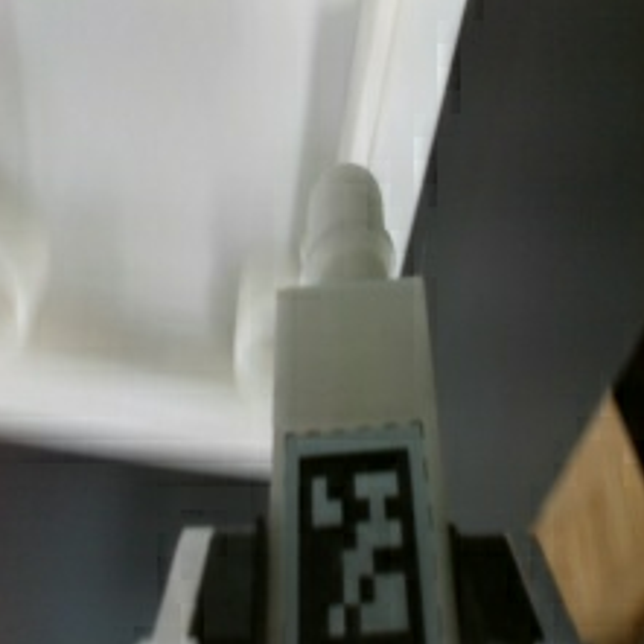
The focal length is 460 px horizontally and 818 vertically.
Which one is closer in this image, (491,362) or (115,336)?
(115,336)

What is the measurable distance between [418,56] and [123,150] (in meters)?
0.117

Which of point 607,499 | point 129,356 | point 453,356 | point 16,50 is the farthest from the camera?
point 607,499

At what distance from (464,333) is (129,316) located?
166 mm

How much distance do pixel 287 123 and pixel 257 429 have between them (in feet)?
0.269

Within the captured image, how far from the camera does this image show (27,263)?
0.645 ft

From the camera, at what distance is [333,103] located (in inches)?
7.24

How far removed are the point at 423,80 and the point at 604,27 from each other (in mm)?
84

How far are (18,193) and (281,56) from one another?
0.113 metres

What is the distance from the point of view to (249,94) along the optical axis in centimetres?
18.1

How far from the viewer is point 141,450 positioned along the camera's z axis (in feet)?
0.710

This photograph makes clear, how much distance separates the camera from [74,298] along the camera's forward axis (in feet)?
0.687

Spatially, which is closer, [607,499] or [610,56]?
[610,56]

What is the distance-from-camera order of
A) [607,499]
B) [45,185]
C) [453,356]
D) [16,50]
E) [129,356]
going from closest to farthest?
[16,50]
[45,185]
[129,356]
[453,356]
[607,499]

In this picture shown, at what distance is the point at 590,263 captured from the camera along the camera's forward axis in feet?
0.740

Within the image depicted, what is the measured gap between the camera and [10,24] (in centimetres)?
16.4

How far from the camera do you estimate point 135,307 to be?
0.214 m

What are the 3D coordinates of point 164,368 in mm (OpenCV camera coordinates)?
(-72, 12, 211)

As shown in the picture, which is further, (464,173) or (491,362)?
(491,362)

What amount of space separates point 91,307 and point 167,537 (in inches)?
4.51

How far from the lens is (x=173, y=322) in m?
0.218

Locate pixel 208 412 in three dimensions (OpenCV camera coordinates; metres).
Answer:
(-0.052, 0.023, 0.211)

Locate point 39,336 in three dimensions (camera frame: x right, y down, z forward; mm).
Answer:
(-129, 4, 212)
